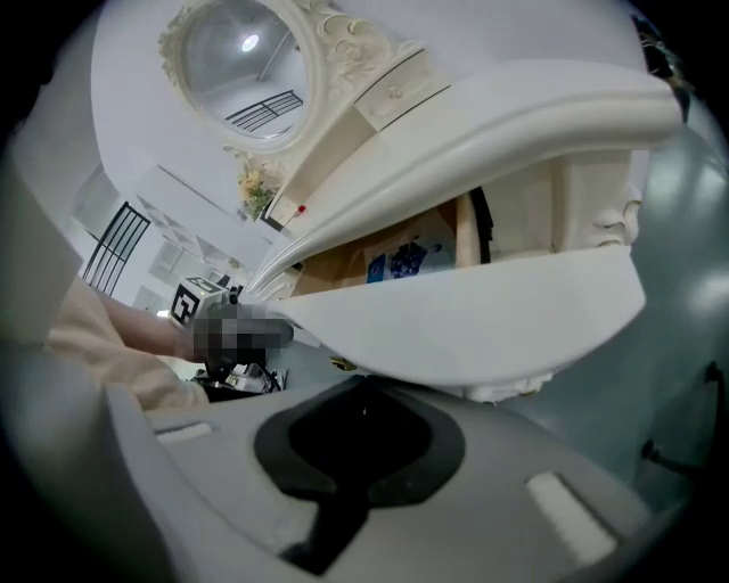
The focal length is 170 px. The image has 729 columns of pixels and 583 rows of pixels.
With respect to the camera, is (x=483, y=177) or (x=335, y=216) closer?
(x=483, y=177)

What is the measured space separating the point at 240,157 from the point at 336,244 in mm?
789

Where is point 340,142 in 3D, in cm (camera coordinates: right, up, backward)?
(-6.5, 37.9, -36.0)

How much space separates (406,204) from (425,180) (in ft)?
0.066

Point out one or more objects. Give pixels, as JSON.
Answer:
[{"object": "oval mirror", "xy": [245, 68]}]

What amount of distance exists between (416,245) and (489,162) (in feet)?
0.584

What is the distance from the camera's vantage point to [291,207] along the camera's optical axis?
23.09 inches

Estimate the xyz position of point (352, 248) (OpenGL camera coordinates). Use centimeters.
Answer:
(-2.9, 9.6, -39.5)

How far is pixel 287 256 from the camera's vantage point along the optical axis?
252 mm

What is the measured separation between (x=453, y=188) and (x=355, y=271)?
0.891ft

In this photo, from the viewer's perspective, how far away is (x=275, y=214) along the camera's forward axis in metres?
0.641

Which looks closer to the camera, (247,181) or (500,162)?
(500,162)

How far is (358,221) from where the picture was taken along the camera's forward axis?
4.99 inches

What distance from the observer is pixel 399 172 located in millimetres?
91

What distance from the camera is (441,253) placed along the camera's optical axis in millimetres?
205

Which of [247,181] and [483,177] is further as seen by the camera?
[247,181]

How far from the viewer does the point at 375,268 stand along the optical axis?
28.8cm

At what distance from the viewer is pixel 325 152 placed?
0.392m
